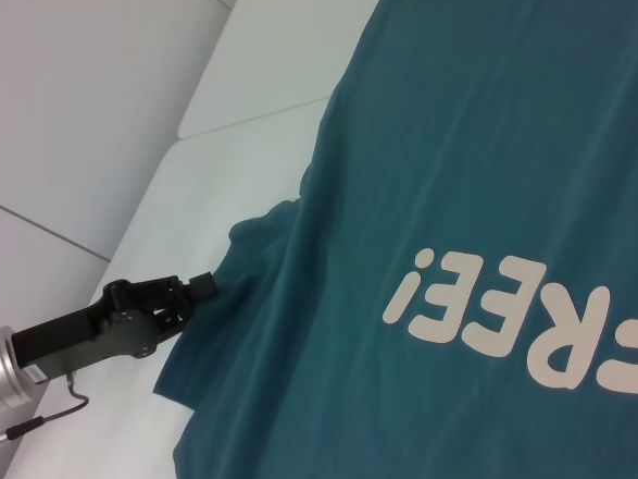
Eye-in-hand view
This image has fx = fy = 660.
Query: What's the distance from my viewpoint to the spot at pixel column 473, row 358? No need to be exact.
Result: 34 cm
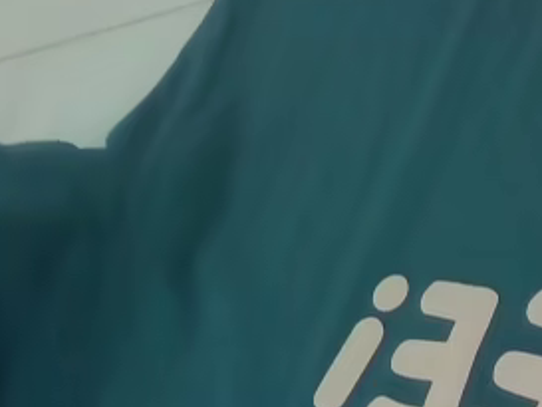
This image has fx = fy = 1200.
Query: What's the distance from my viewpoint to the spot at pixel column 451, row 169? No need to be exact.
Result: 41 cm
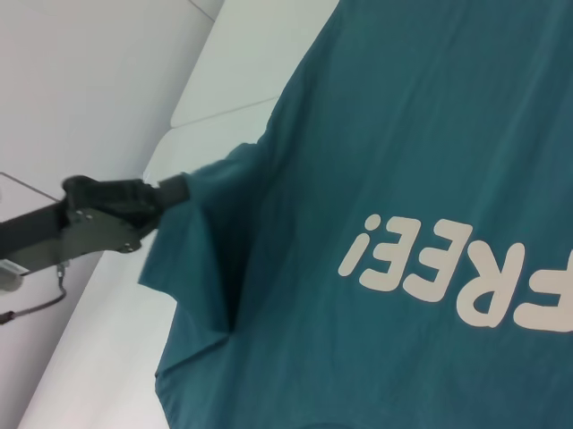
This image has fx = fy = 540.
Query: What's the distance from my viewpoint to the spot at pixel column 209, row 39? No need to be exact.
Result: 89 cm
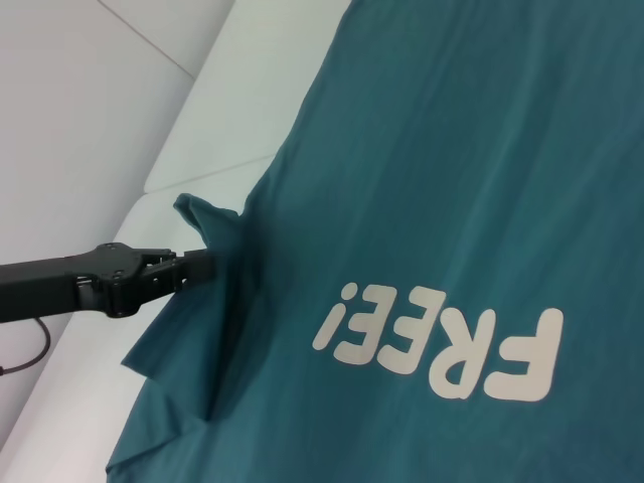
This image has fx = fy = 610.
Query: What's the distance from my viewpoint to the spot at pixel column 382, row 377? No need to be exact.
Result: 36 cm
